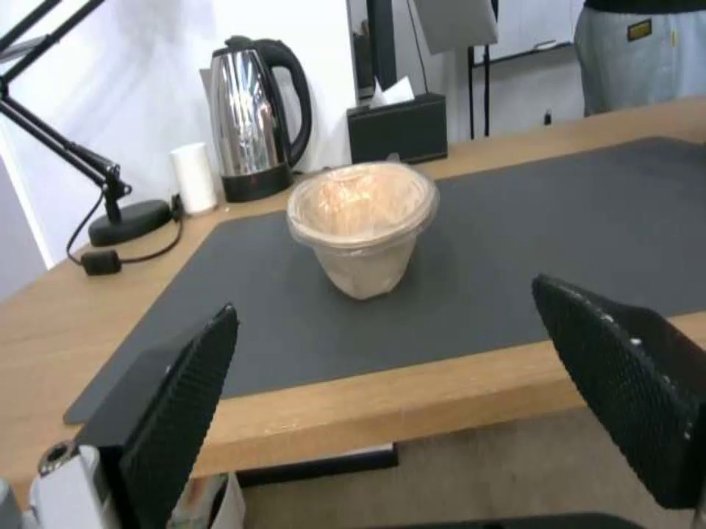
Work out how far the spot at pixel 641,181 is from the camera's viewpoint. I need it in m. Estimated at 0.466 m.
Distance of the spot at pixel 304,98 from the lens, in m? That's 0.747 m.
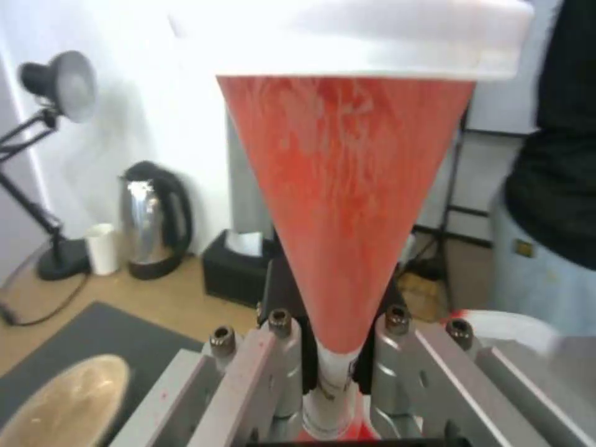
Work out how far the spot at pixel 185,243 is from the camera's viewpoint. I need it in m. Estimated at 0.868 m.
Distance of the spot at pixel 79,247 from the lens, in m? That's 0.918 m.
